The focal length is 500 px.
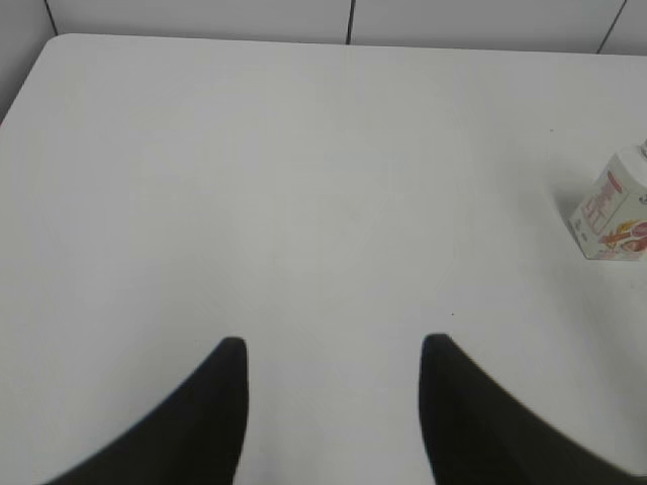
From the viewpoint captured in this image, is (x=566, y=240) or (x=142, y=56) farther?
(x=142, y=56)

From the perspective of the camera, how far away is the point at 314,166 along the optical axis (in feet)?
1.714

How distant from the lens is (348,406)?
349mm

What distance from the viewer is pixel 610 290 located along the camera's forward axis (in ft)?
1.428

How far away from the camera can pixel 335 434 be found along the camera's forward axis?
0.335 metres

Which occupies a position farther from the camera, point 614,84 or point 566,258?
point 614,84

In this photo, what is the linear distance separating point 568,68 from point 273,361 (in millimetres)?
593

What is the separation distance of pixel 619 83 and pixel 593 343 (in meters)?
0.441

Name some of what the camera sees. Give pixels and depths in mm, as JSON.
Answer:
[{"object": "bottle", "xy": [612, 207], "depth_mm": 432}]

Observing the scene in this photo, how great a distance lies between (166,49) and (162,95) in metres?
0.110

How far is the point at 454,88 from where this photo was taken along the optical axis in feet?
2.116

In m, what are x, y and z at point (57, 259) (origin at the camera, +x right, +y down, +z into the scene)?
(-0.222, 0.028, 0.419)

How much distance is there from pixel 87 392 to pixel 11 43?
46.1cm

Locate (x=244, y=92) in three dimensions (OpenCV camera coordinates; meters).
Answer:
(-0.097, -0.163, 0.607)

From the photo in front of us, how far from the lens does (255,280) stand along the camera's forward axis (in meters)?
0.417

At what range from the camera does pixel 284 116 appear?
57.8cm

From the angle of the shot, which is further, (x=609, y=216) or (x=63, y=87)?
(x=63, y=87)

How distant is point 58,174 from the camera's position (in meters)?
0.488
